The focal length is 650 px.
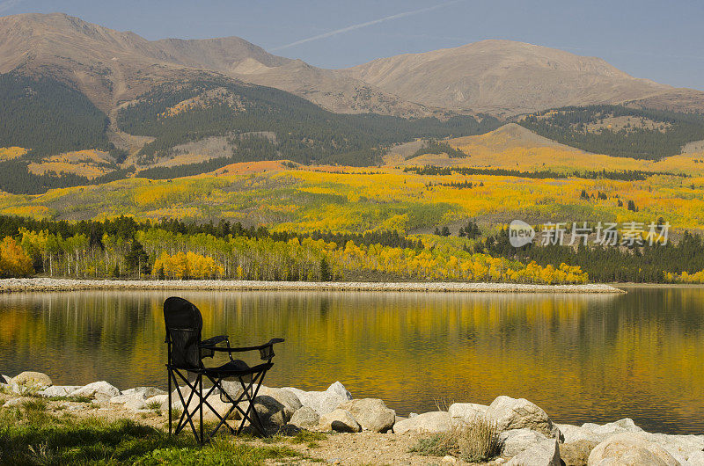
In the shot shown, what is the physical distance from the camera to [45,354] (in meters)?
43.3

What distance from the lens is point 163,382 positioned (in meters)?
33.7

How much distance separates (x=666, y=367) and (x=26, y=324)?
182 ft

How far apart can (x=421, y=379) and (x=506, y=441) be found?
24430 millimetres

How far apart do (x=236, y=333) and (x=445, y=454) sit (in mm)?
45290

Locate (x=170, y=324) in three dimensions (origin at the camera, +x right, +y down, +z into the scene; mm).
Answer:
(-3796, 1903, 13602)

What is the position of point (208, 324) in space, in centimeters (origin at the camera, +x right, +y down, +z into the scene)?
(-1390, 888, 6291)

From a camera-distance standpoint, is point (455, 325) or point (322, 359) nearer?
point (322, 359)

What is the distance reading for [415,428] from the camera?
1770 cm

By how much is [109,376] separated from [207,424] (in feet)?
74.1

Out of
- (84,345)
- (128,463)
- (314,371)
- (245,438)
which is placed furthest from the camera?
(84,345)

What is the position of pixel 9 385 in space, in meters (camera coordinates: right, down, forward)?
(-11.35, 5.06, 21.56)

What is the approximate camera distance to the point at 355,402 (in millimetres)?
18891

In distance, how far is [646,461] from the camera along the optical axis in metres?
12.2

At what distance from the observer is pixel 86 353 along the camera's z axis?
147ft

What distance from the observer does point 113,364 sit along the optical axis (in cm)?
4034

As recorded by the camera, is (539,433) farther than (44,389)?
No

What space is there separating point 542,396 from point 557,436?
1780cm

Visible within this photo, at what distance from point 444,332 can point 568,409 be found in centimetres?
3169

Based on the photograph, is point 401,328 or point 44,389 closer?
point 44,389

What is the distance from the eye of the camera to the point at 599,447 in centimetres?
1352

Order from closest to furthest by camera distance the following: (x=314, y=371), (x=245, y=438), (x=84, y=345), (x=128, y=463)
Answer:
(x=128, y=463) → (x=245, y=438) → (x=314, y=371) → (x=84, y=345)

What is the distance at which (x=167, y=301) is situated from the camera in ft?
45.1
